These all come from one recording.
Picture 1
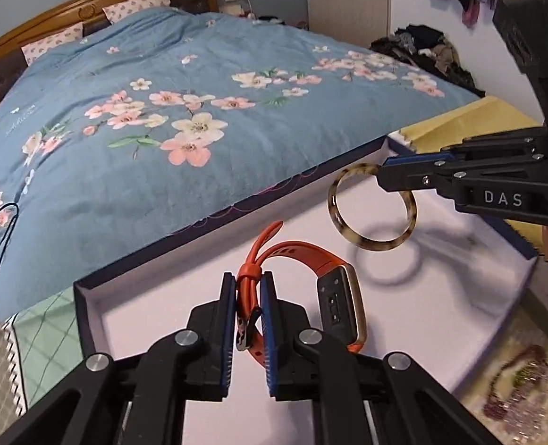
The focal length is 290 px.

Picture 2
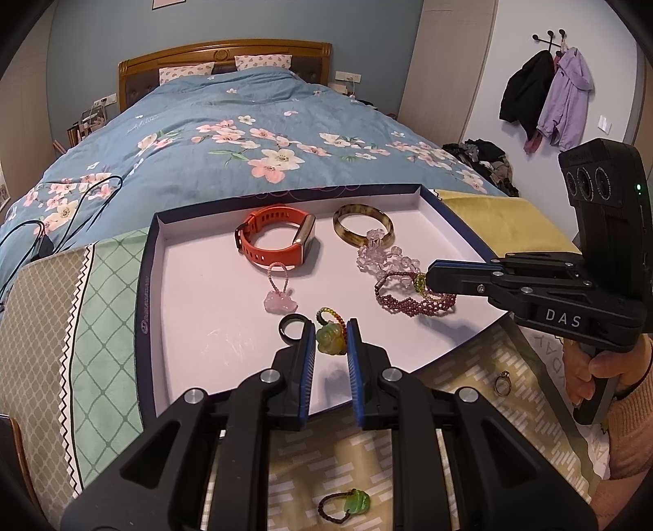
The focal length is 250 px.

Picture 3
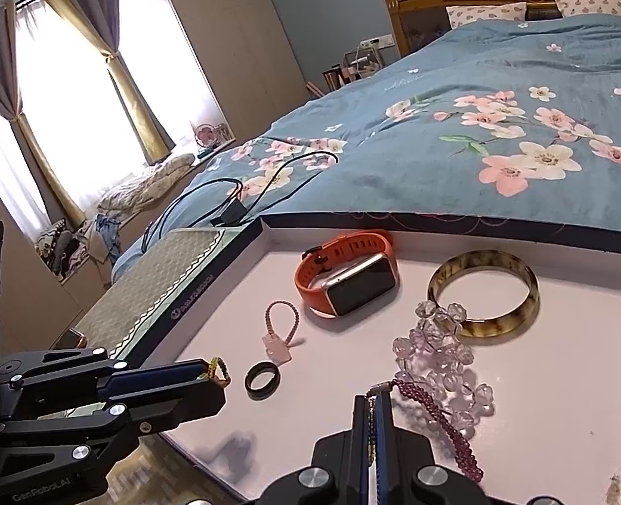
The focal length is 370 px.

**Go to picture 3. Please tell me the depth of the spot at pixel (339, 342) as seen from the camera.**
20.4 cm

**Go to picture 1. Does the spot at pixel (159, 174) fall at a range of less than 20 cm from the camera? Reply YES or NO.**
NO

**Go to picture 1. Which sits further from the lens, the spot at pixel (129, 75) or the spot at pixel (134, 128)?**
the spot at pixel (129, 75)

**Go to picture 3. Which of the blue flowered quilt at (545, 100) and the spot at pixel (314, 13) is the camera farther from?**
the spot at pixel (314, 13)

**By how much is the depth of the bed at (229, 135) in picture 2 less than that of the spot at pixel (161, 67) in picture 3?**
172.1 cm

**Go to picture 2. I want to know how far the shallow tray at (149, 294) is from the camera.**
14.0 cm

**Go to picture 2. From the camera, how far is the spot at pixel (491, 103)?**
128.5 cm

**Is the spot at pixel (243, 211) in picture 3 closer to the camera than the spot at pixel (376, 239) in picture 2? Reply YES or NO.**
NO

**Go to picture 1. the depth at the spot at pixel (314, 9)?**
202.9 cm

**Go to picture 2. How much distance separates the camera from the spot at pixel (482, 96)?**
133.5 cm

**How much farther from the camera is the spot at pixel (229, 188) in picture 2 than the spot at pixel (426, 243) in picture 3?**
16.4 cm

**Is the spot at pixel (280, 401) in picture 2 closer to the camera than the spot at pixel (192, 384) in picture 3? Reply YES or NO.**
YES

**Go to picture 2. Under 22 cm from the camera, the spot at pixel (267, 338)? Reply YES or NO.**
YES

